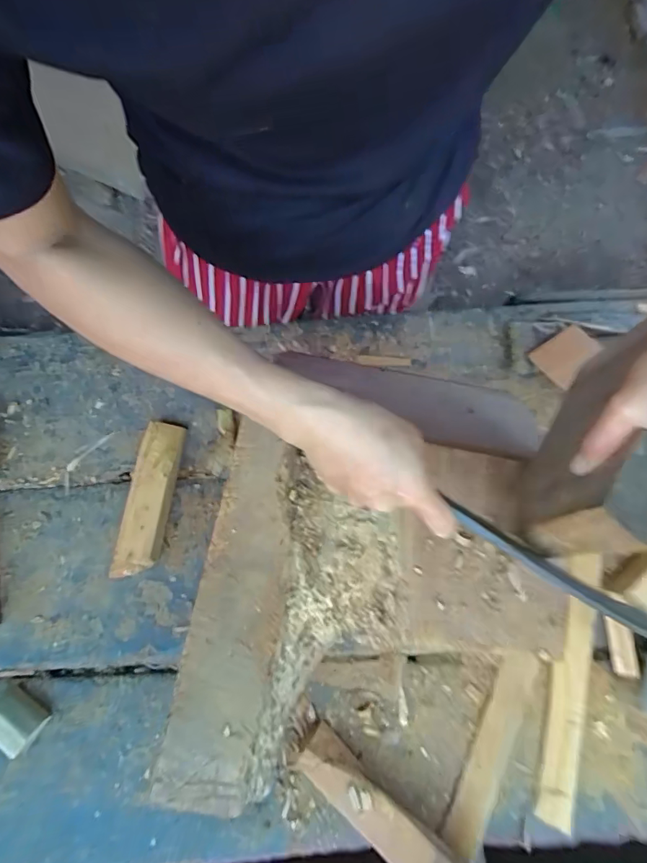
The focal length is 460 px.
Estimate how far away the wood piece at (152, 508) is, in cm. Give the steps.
Opposite edges: (166, 422), (131, 575)
Actual span ~ 19.6 cm
Apparent span = sqrt((166 - 131)**2 + (575 - 422)**2) = 157 px
Distance from the camera = focal length * actual span / apparent span = 460 * 19.6 / 157 = 57.4 cm
